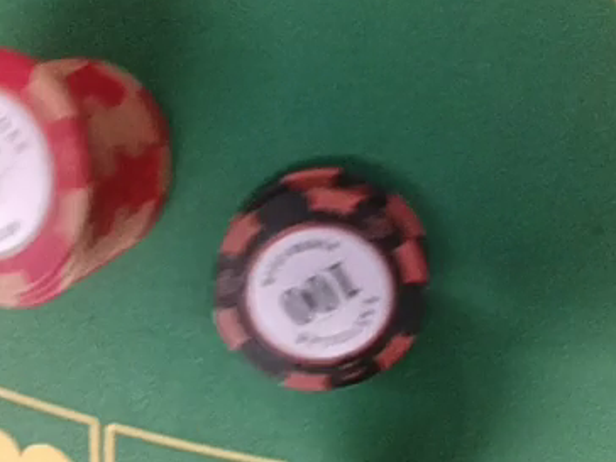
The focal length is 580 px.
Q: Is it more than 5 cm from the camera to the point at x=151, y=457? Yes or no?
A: yes
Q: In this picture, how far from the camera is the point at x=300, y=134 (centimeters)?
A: 10.5 cm
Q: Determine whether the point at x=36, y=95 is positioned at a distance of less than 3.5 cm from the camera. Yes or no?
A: no
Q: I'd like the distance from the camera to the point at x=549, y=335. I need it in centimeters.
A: 11.4 cm
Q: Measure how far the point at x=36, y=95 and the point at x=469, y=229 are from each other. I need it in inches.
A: 3.2 in
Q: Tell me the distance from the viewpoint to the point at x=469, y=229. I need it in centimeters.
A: 10.8 cm
